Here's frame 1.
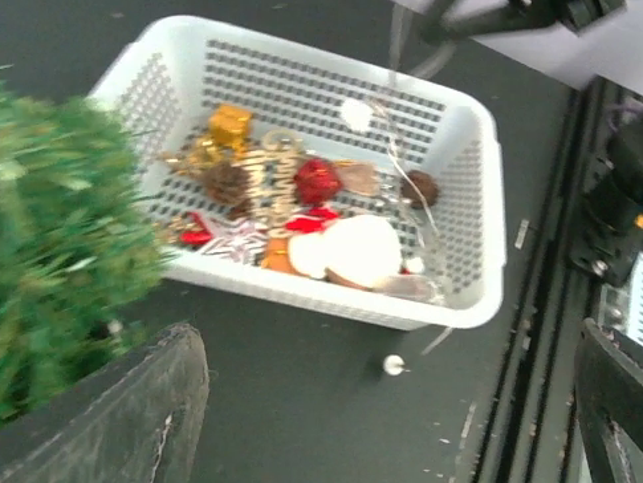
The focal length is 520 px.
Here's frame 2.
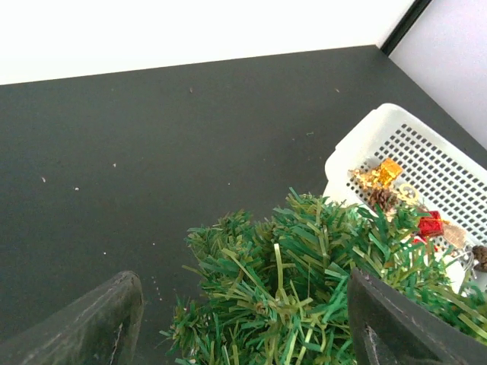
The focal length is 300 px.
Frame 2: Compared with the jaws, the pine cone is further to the right in the image.
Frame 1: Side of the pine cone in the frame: left.
